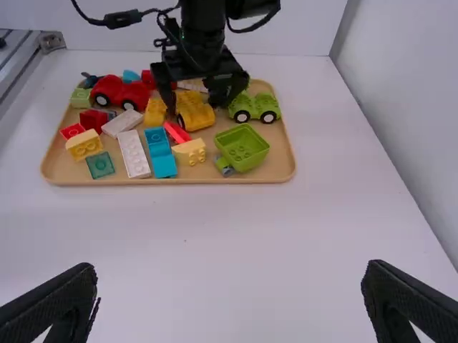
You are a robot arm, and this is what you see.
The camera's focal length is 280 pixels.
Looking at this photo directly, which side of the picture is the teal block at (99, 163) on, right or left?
left

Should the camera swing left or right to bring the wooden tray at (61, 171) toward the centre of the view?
left

